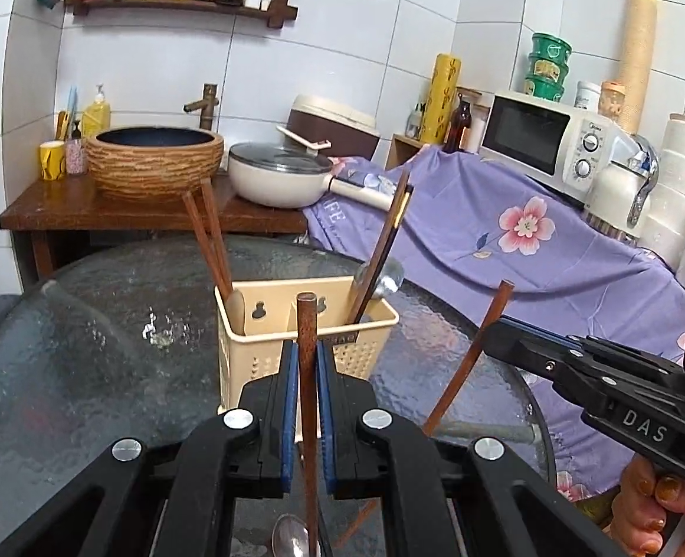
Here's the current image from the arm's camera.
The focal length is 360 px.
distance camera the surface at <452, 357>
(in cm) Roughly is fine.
Around 53 centimetres.
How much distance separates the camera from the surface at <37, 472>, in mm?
Around 208 millimetres.
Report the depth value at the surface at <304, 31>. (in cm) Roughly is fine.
Around 104 centimetres.
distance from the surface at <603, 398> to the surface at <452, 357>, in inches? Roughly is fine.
Around 17 inches.
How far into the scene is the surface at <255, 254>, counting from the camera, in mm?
Around 682 millimetres.
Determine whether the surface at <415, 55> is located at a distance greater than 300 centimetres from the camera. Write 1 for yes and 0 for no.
0
